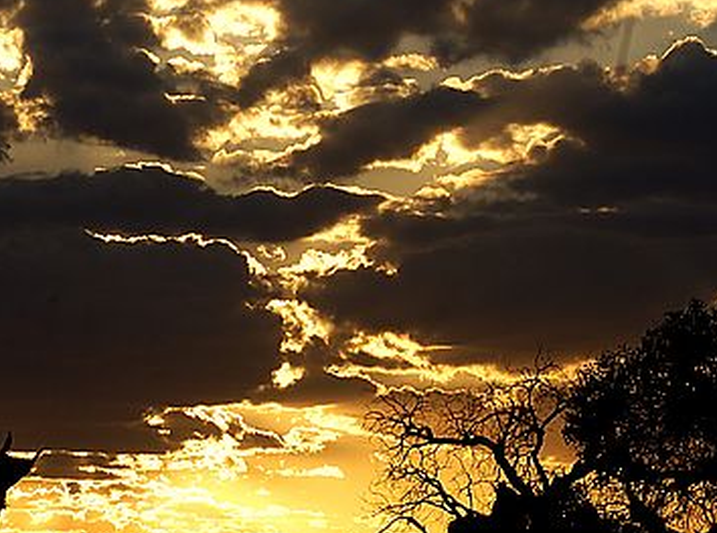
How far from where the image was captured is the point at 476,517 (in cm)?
6060

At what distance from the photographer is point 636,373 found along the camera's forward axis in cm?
6559

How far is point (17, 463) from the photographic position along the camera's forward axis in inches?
1361

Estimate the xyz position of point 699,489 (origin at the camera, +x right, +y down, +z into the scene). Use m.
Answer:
(12.82, 8.42, 64.74)

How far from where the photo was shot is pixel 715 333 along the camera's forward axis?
6537cm

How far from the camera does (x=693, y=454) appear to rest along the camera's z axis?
214ft

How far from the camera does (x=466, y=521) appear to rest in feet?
198

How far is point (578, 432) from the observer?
64892 millimetres

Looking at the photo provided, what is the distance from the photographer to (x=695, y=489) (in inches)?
2549

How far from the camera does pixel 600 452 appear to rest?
211 ft
